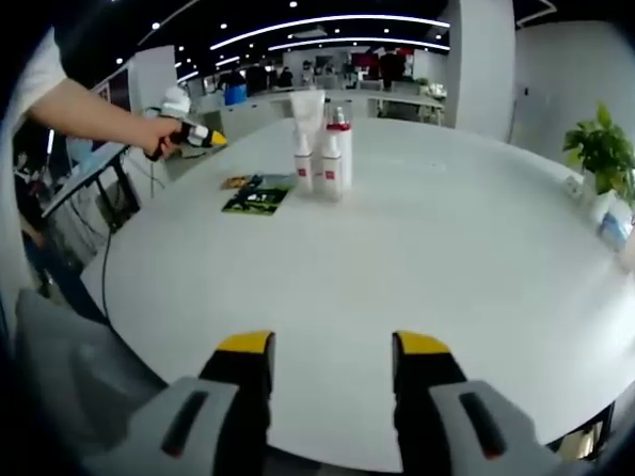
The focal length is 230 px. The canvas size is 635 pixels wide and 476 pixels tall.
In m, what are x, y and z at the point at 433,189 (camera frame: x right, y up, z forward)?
(0.237, 0.099, 0.405)

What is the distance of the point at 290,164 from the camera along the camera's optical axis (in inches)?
21.12

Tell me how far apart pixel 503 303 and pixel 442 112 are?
9.724ft

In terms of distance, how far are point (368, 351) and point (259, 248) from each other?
0.20m

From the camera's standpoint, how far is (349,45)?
152.58 inches

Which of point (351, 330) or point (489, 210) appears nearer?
point (351, 330)

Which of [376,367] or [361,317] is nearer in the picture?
[376,367]

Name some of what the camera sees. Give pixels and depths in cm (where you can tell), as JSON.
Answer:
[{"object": "white tube", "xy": [308, 135], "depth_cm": 34.3}, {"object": "red-capped pump bottle", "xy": [337, 151], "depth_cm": 33.4}, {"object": "potted plant", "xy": [601, 144]}, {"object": "table", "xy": [455, 250], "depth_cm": 27.6}]

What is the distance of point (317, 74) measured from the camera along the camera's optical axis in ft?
14.43

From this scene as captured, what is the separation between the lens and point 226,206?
409 mm

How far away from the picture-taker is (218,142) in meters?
0.46

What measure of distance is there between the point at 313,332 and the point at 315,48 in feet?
20.01

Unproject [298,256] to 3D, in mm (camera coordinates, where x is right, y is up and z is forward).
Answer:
(-25, -25, 294)

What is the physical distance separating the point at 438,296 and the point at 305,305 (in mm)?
152

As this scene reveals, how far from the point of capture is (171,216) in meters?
0.41

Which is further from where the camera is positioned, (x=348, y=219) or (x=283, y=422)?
(x=348, y=219)

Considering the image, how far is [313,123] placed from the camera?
1.110 feet

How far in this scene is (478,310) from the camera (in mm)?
200
